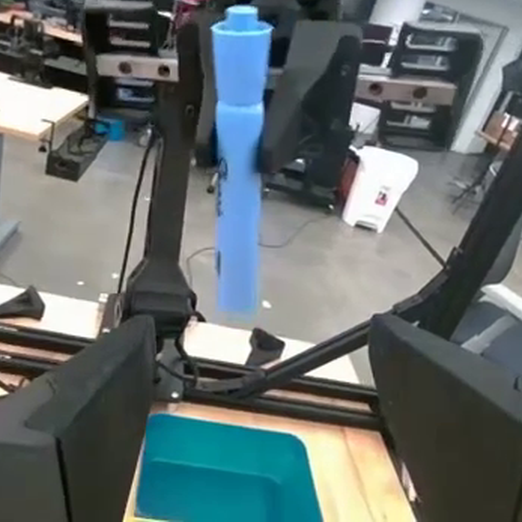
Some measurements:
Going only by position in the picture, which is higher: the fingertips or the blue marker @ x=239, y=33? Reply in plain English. The blue marker @ x=239, y=33 is higher in the picture.
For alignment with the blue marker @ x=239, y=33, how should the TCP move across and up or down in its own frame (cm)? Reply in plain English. Shift it 0 cm left and 7 cm up.
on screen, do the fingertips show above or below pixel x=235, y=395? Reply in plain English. The fingertips appear above pixel x=235, y=395 in the picture.
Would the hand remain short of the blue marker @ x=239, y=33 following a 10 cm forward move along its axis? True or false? False.
